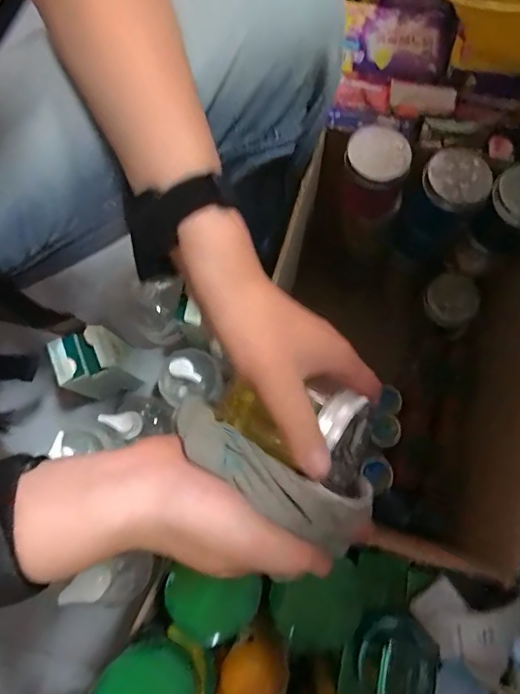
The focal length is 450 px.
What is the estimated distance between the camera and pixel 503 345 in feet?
1.713

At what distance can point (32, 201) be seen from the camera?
1.221 ft

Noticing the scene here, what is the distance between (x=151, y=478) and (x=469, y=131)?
1.764ft

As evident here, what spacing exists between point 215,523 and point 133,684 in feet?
0.613

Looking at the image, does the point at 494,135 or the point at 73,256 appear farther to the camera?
the point at 494,135

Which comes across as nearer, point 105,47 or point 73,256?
point 105,47

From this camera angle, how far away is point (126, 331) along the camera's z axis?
2.247ft

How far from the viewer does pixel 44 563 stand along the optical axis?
0.213 meters

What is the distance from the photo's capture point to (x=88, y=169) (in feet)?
1.174

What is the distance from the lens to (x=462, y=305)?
0.541 meters

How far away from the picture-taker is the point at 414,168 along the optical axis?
462 millimetres

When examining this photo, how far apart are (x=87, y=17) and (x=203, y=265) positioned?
0.486 ft

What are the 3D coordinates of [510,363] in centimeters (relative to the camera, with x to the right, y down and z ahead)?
(29.9, 1.9, 51.6)

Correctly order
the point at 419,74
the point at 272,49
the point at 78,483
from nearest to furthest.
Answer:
1. the point at 78,483
2. the point at 272,49
3. the point at 419,74

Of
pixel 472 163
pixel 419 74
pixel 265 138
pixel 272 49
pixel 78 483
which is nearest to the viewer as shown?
pixel 78 483

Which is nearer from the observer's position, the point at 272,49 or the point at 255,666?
the point at 272,49

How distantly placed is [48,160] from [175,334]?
1.161 ft

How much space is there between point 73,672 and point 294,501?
54.2 cm

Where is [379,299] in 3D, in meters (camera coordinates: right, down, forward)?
(0.164, -0.066, 0.596)

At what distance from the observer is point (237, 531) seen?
220 mm

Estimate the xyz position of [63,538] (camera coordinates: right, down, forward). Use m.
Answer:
(-0.088, 0.086, 0.213)

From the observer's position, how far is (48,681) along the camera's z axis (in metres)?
0.581

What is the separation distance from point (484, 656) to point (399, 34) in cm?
67.8
